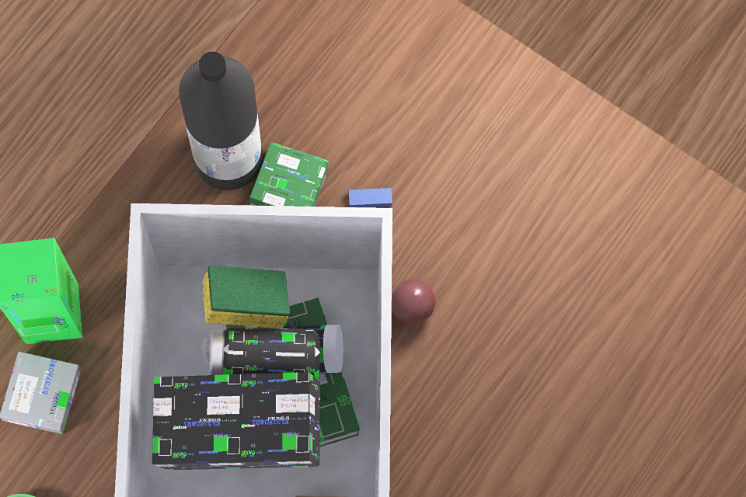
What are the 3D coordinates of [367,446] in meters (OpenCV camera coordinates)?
(-0.006, 0.243, 2.145)

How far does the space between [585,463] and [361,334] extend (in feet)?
1.050

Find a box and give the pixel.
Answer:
(236, 421)

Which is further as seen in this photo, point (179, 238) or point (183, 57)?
point (183, 57)

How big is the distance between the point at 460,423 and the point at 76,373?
477 millimetres

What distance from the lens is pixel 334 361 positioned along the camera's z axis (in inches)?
81.69

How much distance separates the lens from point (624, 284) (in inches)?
87.20

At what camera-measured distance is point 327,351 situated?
2073 mm

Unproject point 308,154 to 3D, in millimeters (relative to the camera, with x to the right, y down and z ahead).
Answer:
(-82, -119, 2226)

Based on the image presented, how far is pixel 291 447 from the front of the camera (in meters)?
1.903

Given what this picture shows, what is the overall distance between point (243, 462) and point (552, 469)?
17.07 inches

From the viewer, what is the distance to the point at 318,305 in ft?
7.097

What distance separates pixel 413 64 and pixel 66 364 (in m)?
0.597

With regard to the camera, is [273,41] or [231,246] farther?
[273,41]

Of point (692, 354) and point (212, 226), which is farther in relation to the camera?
point (692, 354)

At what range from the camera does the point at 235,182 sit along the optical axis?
2.217m

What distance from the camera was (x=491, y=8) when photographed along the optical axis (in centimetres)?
312.6

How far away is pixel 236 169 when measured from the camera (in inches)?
85.53
